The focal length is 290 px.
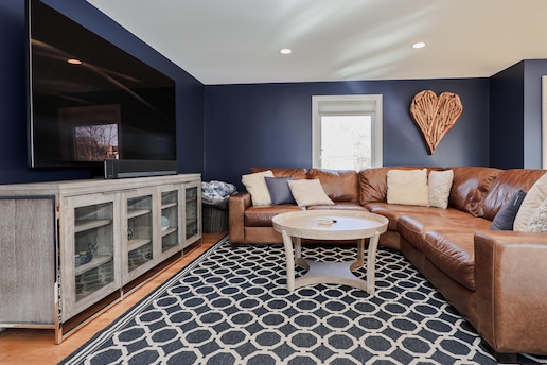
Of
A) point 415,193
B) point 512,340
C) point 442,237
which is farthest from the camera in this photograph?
point 415,193

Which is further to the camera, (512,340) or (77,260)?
(77,260)

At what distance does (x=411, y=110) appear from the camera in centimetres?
435

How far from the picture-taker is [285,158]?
184 inches

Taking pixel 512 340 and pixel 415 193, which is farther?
pixel 415 193

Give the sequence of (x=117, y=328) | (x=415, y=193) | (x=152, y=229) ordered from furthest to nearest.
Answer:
(x=415, y=193), (x=152, y=229), (x=117, y=328)

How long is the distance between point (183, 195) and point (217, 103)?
7.21 feet

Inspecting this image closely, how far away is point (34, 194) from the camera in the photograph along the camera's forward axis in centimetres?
157

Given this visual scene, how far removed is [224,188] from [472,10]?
331 centimetres

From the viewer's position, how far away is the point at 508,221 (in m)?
1.95

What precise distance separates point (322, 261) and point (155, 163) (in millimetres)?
1847

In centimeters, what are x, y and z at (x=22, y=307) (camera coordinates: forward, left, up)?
(160, 135, -67)

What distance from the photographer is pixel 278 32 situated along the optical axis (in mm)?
2794

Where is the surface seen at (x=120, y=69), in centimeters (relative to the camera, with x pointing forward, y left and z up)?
(235, 124, 92)

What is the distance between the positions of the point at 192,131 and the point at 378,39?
273 centimetres

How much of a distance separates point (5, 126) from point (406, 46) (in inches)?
140

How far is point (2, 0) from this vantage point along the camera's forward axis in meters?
1.68

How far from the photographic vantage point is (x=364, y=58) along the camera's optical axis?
3.54 m

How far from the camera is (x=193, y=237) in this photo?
329cm

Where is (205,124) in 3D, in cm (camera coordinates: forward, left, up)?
(476, 111, 95)

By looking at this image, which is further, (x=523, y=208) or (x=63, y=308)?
(x=523, y=208)

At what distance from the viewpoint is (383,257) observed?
299cm

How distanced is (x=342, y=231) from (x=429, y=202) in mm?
2042
